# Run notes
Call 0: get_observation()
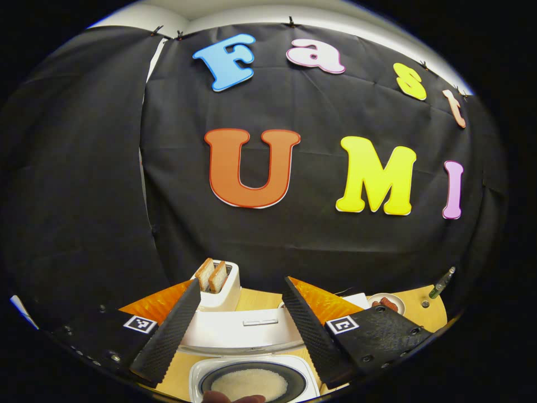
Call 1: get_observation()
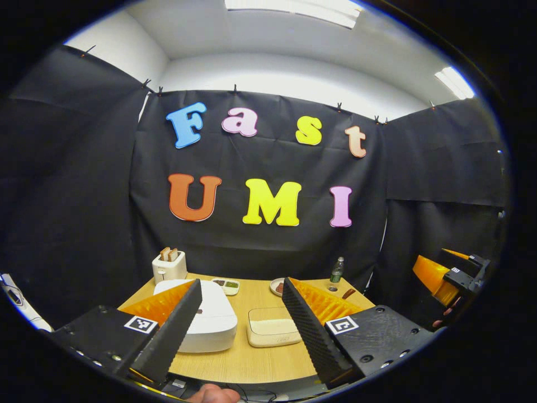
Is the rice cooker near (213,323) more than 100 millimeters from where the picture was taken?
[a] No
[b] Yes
b

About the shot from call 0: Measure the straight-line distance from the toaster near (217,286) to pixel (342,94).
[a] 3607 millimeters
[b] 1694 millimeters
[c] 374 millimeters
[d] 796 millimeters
d

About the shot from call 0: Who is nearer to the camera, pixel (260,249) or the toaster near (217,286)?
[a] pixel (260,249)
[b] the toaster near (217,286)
b

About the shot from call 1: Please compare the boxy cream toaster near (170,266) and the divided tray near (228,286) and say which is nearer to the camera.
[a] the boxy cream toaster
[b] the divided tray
a

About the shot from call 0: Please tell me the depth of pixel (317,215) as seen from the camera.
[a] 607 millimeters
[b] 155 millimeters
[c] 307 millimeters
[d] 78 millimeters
a

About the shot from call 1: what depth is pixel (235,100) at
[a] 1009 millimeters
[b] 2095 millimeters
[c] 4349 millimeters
a

